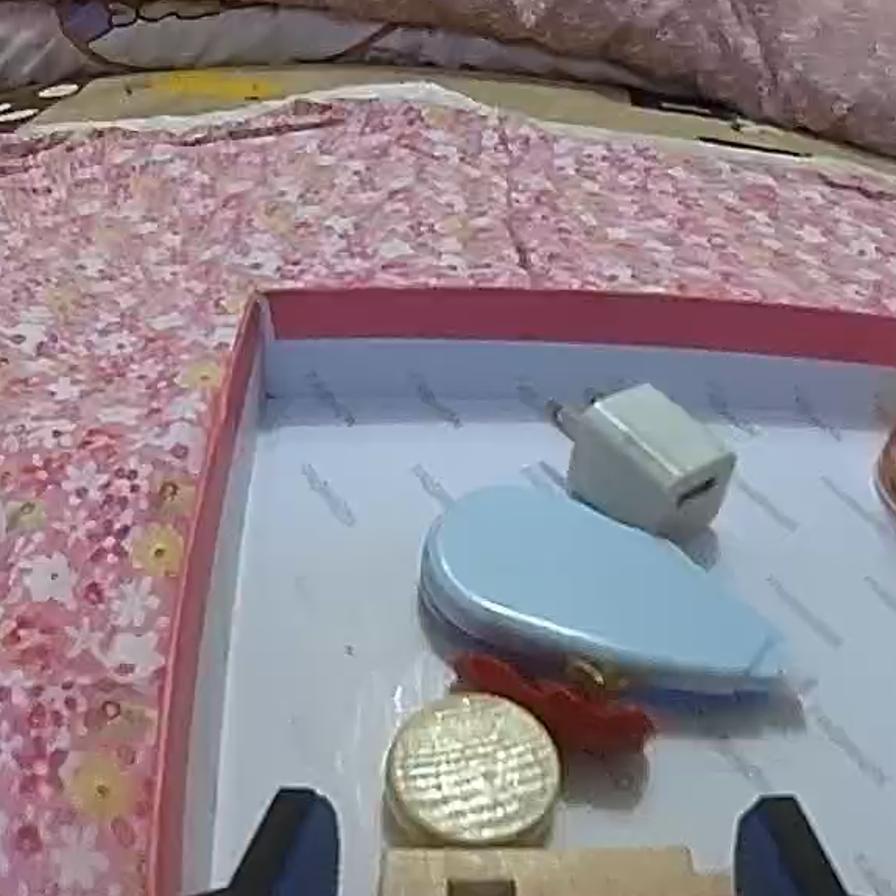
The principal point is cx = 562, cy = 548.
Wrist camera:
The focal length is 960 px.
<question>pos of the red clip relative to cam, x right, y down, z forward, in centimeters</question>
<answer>1.1, 2.8, 17.3</answer>
